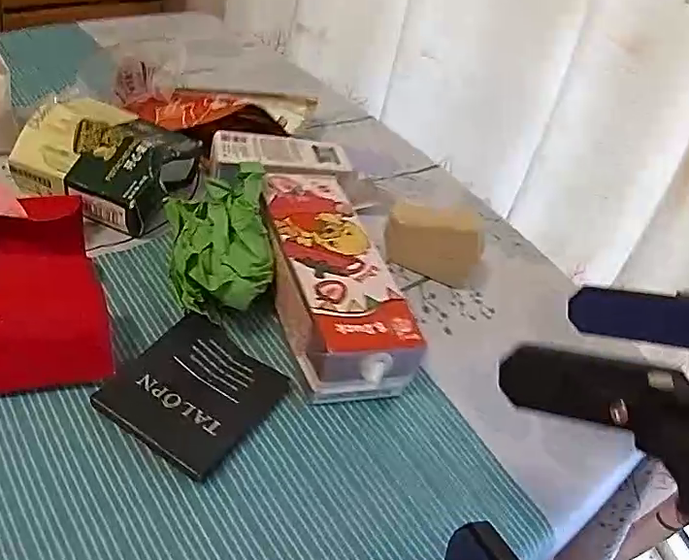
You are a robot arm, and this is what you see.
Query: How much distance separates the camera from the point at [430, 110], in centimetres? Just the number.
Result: 66.1
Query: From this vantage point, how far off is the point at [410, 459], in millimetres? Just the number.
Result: 265
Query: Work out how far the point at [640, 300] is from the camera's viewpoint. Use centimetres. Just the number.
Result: 20.6
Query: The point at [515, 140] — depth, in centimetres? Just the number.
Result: 58.2
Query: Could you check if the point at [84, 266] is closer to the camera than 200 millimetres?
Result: No.
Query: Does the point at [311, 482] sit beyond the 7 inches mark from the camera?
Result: Yes.
